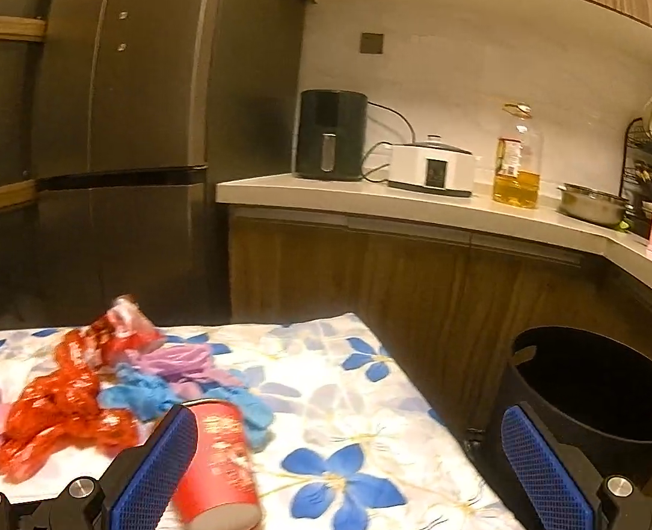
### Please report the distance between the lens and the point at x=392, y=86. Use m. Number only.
1.268

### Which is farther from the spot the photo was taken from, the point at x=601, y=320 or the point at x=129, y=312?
point at x=601, y=320

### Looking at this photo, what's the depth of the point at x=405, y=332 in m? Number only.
0.919

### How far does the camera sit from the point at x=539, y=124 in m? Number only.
1.162

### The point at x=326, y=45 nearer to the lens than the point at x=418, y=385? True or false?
false

